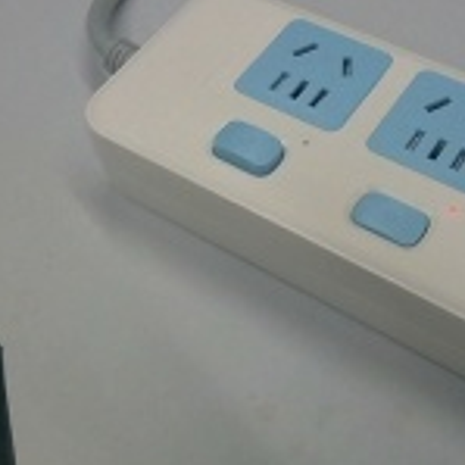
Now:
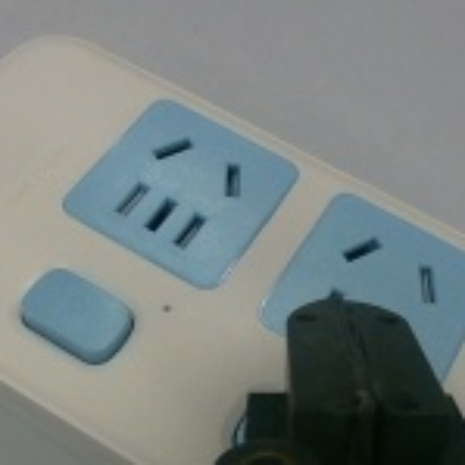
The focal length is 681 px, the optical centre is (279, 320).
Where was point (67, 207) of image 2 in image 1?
[237, 87]
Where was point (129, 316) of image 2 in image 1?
[282, 147]
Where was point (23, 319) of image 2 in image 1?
[214, 151]
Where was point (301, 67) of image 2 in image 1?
[395, 4]
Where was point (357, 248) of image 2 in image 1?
[435, 103]
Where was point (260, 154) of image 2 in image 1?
[366, 49]
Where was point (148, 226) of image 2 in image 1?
[291, 96]
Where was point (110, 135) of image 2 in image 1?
[262, 43]
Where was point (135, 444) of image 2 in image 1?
[289, 218]
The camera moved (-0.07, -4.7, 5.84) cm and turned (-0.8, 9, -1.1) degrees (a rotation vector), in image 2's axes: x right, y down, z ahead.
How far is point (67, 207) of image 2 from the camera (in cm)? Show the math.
Same point in image 1: (237, 87)
Lens distortion: small
Corrected for the turn = (237, 87) rotated by (0.8, -9, 1.1) degrees = (132, 69)
Disparity in y = 69 − 207 = -138 px
Pixels from centre = 69 − 320 = -251 px
Depth = (focal length × move down − pixels from centre × move ahead) ÷ disparity = (681 × (-4.7) − (-251) × 5.84) ÷ (-138) = (-3200.7 − (-1465.84)) ÷ (-138) = -1734.86 ÷ (-138) = 12.6 cm
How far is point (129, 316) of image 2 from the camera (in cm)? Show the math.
Same point in image 1: (282, 147)
Lens distortion: small
Corrected for the turn = (282, 147) rotated by (0.8, -9, 1.1) degrees = (178, 134)
Disparity in y = 134 − 316 = -182 px
Pixels from centre = 134 − 320 = -186 px
Depth = (focal length × move down − pixels from centre × move ahead) ÷ disparity = (681 × (-4.7) − (-186) × 5.84) ÷ (-182) = (-3200.7 − (-1086.24)) ÷ (-182) = -2114.46 ÷ (-182) = 11.6 cm
